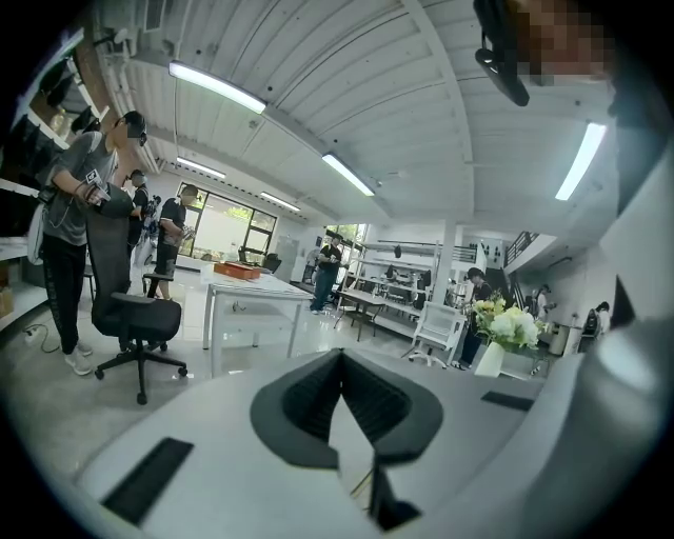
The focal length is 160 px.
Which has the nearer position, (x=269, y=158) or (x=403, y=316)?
(x=269, y=158)

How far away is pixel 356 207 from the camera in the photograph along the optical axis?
13.946 feet

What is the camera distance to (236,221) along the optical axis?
444.1 centimetres

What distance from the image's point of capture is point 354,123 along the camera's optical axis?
1605 millimetres

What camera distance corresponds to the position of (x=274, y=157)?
258.0 centimetres

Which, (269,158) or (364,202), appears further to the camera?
(364,202)

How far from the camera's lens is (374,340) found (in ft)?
8.232

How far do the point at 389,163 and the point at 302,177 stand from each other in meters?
1.921

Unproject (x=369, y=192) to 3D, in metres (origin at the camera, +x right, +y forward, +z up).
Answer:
(0.581, 2.636, 1.403)

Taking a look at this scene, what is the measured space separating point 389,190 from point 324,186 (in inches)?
57.97

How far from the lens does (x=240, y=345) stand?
1430 mm

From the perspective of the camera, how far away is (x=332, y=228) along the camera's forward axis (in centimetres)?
519.0

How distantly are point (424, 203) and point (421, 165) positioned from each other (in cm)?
120.6

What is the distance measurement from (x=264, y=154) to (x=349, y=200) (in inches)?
88.31

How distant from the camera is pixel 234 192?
4040 millimetres

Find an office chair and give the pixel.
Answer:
[132,305]

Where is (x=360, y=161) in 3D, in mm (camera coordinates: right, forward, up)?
(406, 2354, 1842)

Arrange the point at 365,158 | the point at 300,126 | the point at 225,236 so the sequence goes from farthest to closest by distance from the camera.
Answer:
1. the point at 225,236
2. the point at 365,158
3. the point at 300,126
